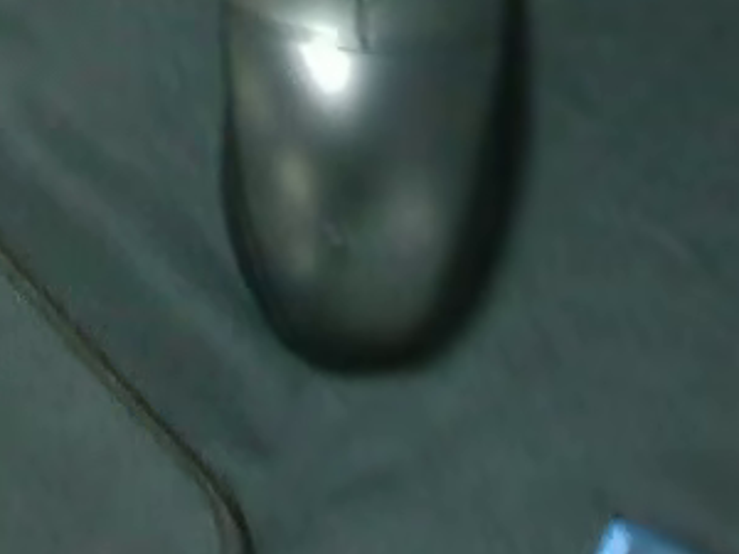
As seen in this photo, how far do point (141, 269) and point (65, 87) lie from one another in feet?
0.143

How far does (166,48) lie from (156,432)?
3.31 inches

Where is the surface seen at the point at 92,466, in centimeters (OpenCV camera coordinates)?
(-5.8, 4.0, 31.8)

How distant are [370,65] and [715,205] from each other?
8.8 centimetres

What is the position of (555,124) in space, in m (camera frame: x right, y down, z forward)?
(0.042, -0.034, 0.333)

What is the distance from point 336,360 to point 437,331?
0.023 m

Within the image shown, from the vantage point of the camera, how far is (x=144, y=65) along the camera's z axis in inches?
13.01

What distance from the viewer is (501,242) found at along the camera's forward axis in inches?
12.99

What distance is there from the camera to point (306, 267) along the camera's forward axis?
307 mm

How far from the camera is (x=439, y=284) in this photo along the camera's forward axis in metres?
0.317

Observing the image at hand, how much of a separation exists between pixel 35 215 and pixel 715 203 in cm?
14.9

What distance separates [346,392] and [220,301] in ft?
0.110

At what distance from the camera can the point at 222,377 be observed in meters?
0.324

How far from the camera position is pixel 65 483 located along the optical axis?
0.317 m

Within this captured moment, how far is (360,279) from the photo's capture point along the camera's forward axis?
30.9 centimetres

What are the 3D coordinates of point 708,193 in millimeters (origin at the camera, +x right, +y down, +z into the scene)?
(76, -19, 332)

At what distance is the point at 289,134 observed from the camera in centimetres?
30.0

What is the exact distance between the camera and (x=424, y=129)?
30.4cm
